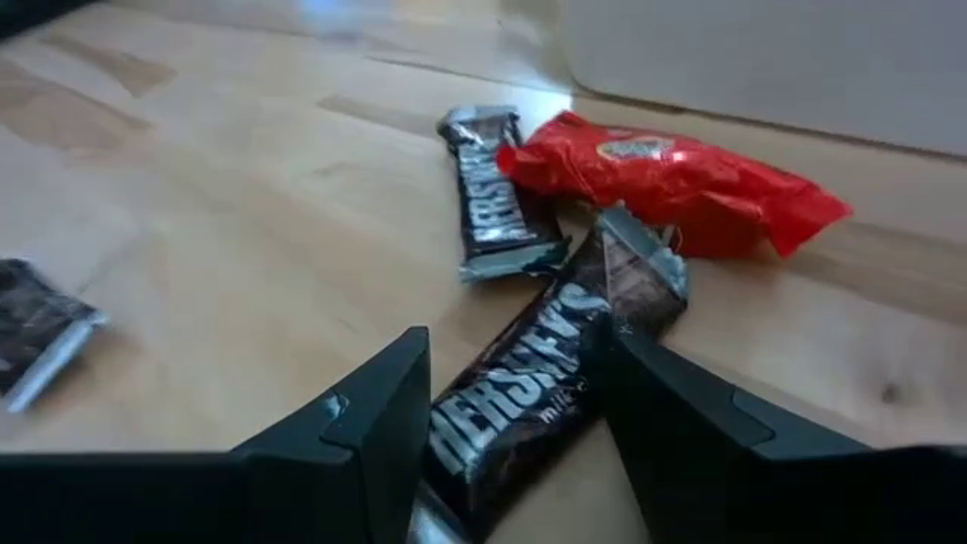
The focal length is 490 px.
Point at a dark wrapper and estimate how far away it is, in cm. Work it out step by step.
Pixel: (511, 413)
Edge pixels: (438, 495), (660, 245)
Span in pixels = sqrt((660 - 438)^2 + (495 - 245)^2) = 334 px
Actual span ≈ 7.1 cm
Distance from the camera = focal length * actual span / span in pixels = 490 * 7.1 / 334 = 10.4 cm
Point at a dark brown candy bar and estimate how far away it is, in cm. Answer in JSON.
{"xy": [49, 322], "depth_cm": 14.3}
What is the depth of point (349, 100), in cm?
21.7
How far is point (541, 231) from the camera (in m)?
0.128
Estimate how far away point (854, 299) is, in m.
0.109
